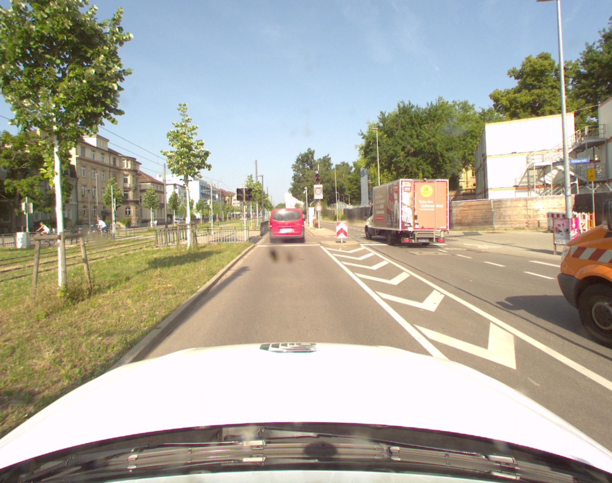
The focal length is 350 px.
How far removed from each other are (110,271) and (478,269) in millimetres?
10165

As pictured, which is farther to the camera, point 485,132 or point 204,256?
point 485,132

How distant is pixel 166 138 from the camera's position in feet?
46.4

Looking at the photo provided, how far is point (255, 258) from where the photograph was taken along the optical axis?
12.2m

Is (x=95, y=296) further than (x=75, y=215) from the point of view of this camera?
No

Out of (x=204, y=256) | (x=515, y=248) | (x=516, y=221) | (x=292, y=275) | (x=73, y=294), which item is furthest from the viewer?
(x=516, y=221)

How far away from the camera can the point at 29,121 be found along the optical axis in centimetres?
530

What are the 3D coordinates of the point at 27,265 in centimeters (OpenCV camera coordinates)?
(-1047, 89, 1245)

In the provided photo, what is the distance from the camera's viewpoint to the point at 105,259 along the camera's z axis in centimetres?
1316

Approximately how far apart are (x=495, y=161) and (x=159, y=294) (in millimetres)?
31606

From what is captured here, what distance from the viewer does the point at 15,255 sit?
52.9 feet

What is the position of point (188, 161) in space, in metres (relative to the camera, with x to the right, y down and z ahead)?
(-5.01, -3.37, 14.10)

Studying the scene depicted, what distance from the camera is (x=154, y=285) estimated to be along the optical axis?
7161mm

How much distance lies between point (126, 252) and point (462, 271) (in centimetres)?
1449

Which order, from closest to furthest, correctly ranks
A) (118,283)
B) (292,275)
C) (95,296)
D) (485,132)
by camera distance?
(95,296), (118,283), (292,275), (485,132)

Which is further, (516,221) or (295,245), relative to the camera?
(516,221)

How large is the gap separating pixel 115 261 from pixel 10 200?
48.8 m

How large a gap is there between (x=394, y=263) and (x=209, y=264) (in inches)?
214

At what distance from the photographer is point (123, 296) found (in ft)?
20.2

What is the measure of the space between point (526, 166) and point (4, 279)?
34380 millimetres

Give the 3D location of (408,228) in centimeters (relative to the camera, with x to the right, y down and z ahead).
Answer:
(434, -61, 1520)

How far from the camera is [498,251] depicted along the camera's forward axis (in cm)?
1392

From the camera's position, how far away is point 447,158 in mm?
43544
